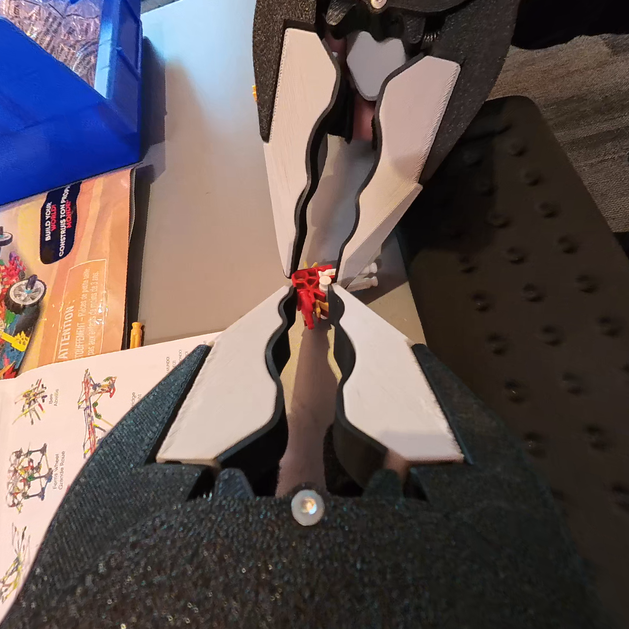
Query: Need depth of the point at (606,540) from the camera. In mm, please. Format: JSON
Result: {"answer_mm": 109}
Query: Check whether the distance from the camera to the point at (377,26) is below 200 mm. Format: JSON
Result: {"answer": true}
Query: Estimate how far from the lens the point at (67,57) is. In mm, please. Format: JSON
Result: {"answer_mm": 240}
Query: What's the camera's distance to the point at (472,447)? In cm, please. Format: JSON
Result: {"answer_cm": 6.5}
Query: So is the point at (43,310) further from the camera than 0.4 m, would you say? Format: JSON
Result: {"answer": false}
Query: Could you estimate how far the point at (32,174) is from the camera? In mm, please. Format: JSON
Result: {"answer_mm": 243}
